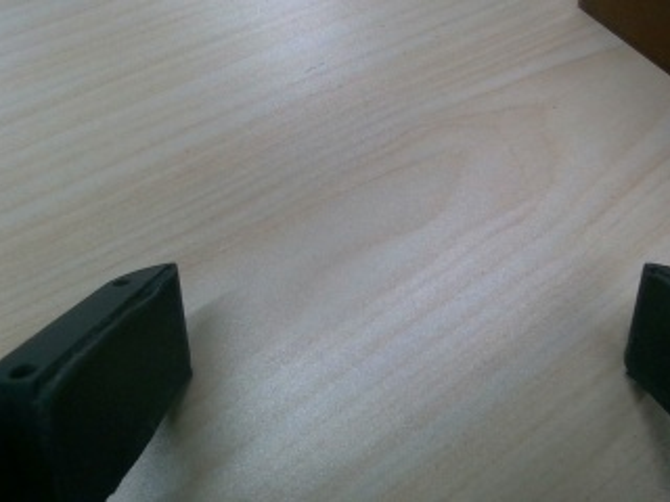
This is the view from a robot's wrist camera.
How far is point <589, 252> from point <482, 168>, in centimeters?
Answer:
3.5 cm
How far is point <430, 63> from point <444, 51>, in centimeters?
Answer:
0.8 cm
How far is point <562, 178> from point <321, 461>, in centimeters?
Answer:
9.3 cm
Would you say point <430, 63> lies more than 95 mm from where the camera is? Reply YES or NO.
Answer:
YES
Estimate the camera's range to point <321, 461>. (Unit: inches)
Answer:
3.6 in
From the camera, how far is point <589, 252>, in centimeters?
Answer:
11.0 cm
